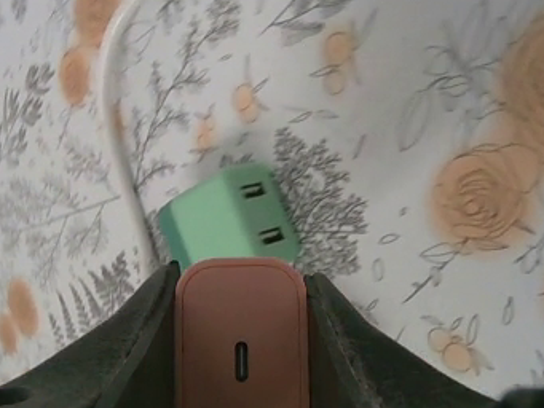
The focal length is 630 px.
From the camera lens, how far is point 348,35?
0.20 m

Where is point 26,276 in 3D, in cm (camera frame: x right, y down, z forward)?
(-15.9, 4.7, 40.0)

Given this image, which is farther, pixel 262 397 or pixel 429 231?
pixel 429 231

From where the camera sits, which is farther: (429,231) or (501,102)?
(429,231)

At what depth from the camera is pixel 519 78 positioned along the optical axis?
6.78 inches

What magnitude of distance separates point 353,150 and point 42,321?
0.27m

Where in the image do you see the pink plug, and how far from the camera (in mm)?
(244,367), 120 mm

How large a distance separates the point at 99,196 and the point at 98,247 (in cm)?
2.9

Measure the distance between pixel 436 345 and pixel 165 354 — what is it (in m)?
0.14

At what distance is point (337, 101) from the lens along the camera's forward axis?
213mm

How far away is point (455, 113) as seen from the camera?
18.6 cm

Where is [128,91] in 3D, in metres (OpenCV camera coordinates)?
(-0.067, -0.052, 0.290)

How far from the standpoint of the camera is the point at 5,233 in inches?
16.09

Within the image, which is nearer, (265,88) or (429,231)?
(429,231)

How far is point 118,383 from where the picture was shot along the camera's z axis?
3.11 inches

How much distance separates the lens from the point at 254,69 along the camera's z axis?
235mm

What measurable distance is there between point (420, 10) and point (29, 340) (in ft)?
1.12

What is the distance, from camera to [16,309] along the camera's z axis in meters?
0.42
